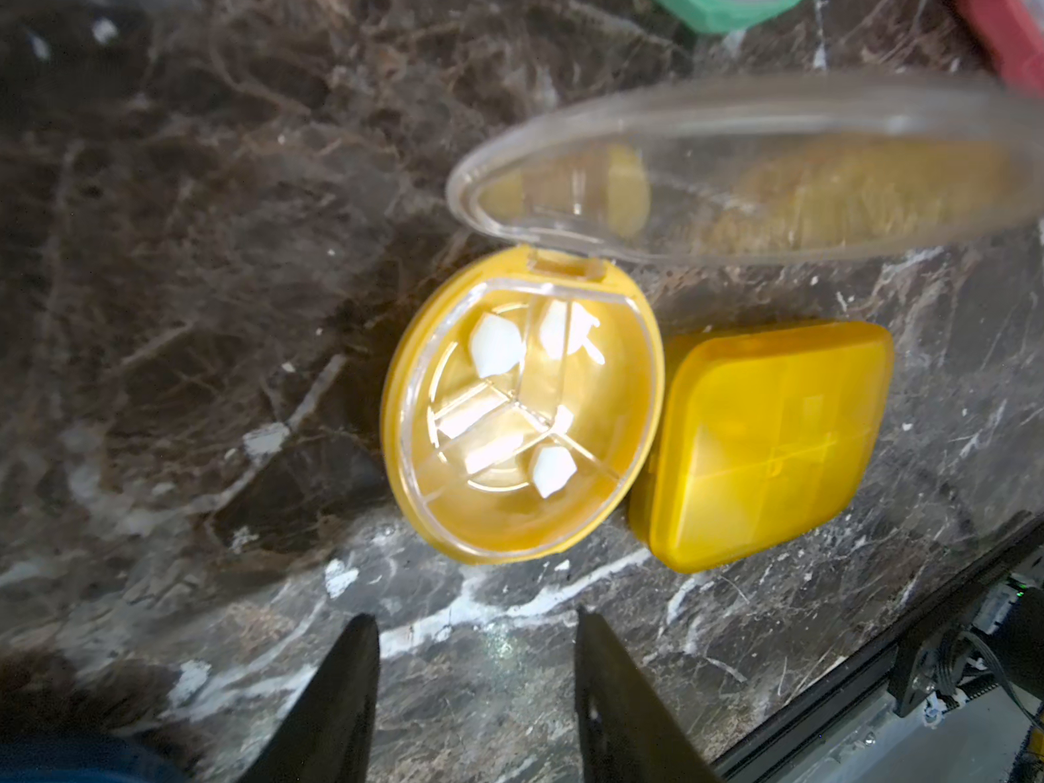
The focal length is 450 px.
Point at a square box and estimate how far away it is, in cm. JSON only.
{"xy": [768, 439], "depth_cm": 13.4}
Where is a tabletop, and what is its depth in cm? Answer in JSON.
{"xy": [120, 301], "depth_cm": 8.0}
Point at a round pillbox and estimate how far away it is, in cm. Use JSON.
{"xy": [522, 404], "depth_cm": 11.0}
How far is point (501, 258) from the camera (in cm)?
9.3
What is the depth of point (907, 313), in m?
0.19
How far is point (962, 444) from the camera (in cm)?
24.9
